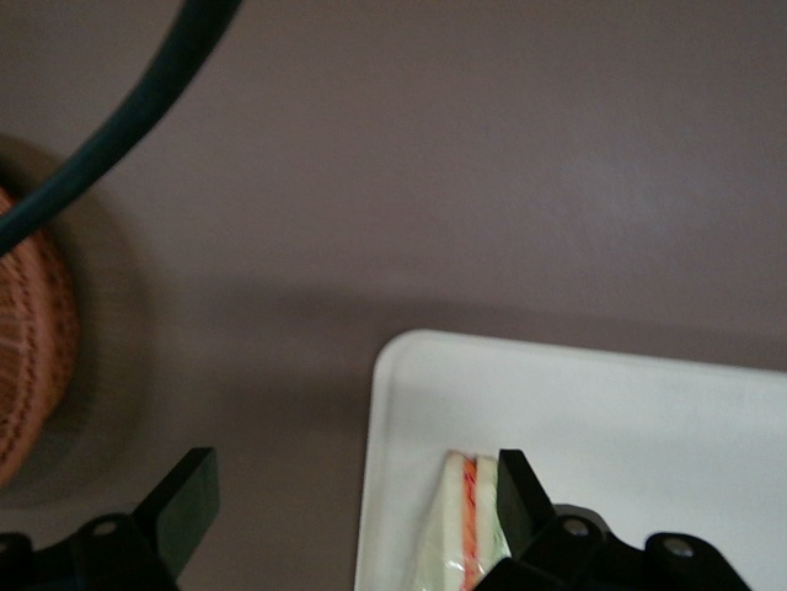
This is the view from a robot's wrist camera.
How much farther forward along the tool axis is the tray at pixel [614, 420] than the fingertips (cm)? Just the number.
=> 13.7
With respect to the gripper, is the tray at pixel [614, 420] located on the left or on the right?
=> right
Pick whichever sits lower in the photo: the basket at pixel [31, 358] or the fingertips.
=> the fingertips
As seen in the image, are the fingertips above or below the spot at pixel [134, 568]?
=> above
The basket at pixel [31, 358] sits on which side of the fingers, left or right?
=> left
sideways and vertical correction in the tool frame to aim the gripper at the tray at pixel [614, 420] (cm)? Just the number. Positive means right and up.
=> [15.4, -4.8]
